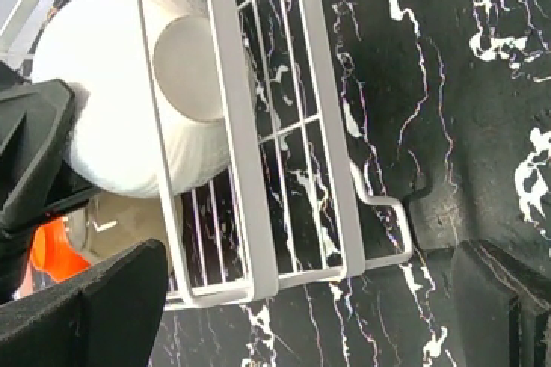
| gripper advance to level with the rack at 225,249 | 17.9 cm |
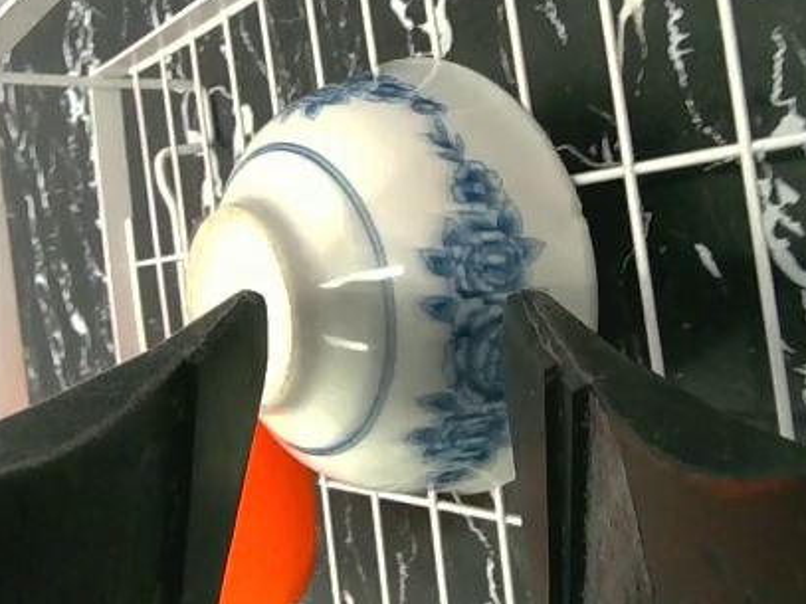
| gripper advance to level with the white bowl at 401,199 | 2.5 cm |
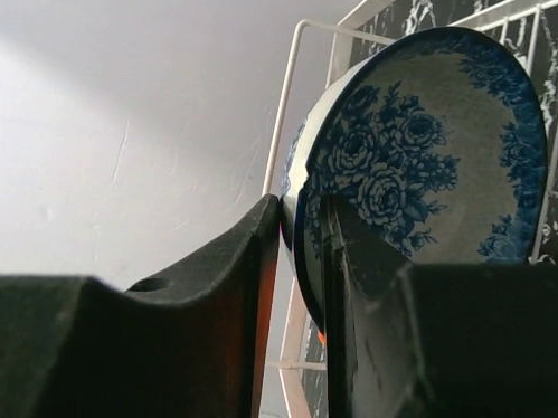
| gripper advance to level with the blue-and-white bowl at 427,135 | 3.8 cm |
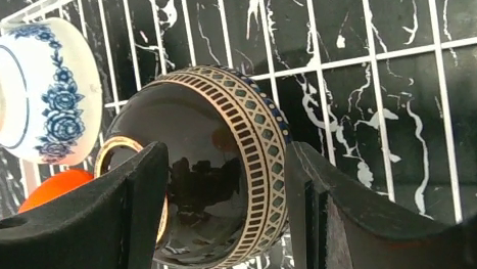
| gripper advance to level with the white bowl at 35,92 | 9.5 cm |
